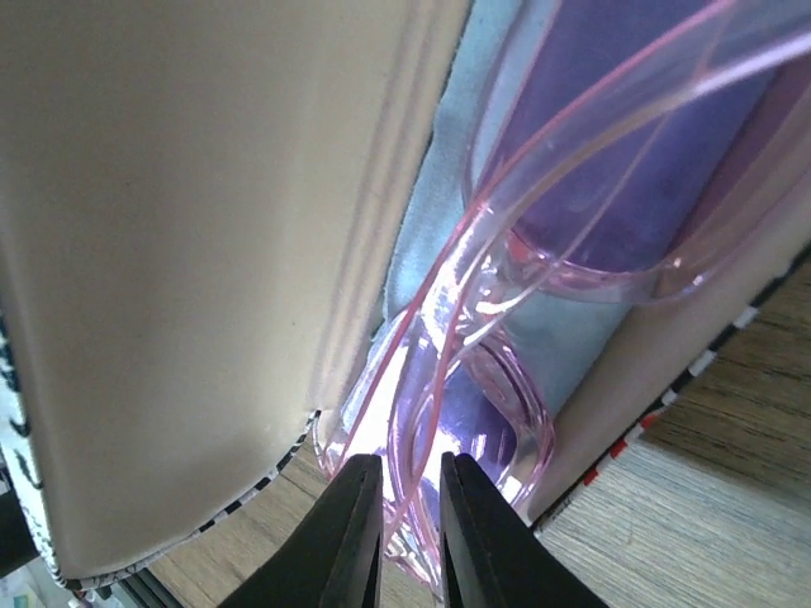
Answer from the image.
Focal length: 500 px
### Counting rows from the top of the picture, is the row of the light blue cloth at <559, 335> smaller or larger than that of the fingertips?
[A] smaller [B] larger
[A]

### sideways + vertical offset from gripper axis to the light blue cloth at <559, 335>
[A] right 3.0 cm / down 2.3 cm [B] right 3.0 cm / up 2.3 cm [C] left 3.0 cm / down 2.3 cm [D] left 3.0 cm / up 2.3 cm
[B]

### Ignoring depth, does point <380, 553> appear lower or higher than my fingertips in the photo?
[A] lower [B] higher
[A]

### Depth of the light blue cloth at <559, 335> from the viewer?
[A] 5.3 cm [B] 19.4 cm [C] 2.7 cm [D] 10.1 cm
[D]

